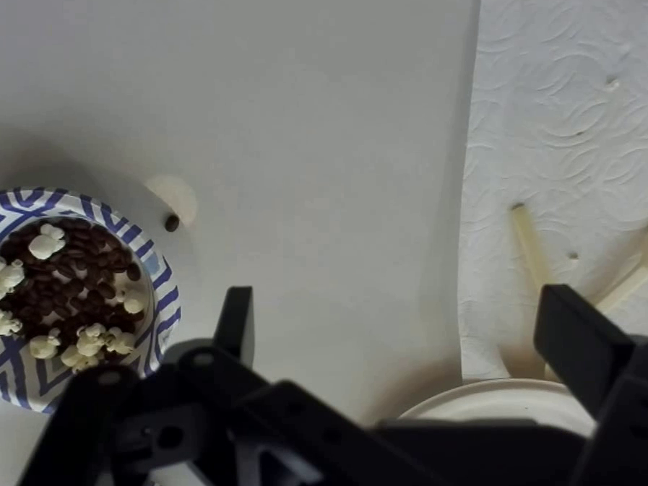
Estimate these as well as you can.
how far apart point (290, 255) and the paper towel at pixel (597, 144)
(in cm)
19.8 centimeters
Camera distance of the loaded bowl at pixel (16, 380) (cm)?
33.8 centimeters
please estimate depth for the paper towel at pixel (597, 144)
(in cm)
32.7 centimeters
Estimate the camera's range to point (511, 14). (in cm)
30.2 centimeters
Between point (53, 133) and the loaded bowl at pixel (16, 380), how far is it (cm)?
16.2 centimeters
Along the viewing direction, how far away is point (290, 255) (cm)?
34.3 centimeters
